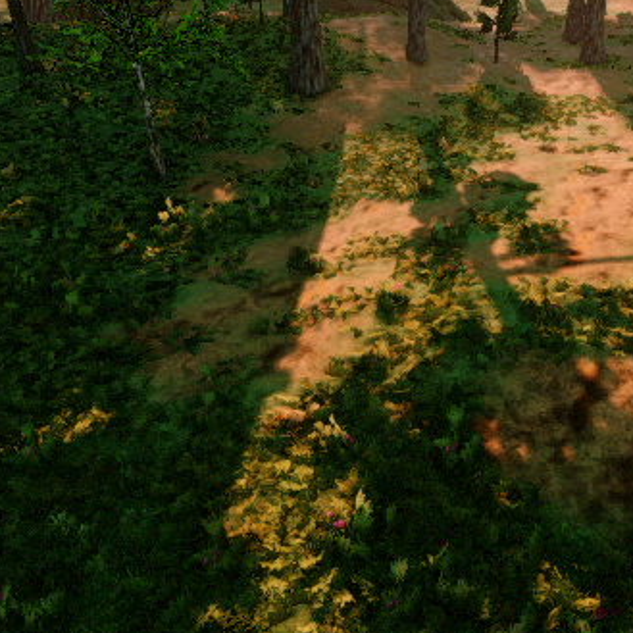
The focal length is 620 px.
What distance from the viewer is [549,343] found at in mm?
7864

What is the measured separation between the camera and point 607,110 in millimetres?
19148

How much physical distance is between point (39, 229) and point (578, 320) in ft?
35.4

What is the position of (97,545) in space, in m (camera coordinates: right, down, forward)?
(-1.99, 2.12, 6.51)

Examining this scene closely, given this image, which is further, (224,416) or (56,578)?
(224,416)

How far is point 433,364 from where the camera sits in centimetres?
801

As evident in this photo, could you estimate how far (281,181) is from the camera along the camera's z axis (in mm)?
14787

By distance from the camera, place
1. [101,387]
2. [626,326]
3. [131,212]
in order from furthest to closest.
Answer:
[131,212] > [101,387] > [626,326]

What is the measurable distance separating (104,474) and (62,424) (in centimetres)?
120

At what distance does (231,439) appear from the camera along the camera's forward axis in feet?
24.3

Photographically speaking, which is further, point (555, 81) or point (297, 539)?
point (555, 81)

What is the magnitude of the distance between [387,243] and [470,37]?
20479mm

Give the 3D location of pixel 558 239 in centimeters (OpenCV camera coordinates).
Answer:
(448, -142, 1068)

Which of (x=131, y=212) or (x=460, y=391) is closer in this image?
(x=460, y=391)

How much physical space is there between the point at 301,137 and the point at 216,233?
200 inches

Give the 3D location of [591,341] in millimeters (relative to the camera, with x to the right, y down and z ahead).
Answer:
(3684, 336, 7776)

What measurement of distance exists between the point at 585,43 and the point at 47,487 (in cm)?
2528

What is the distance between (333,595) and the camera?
18.3ft

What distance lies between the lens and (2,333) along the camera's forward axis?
414 inches

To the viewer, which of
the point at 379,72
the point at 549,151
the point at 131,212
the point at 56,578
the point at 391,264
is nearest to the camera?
the point at 56,578

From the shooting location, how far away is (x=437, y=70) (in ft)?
71.9

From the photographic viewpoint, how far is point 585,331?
26.3ft

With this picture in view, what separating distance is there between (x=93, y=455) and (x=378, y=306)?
4.20 m
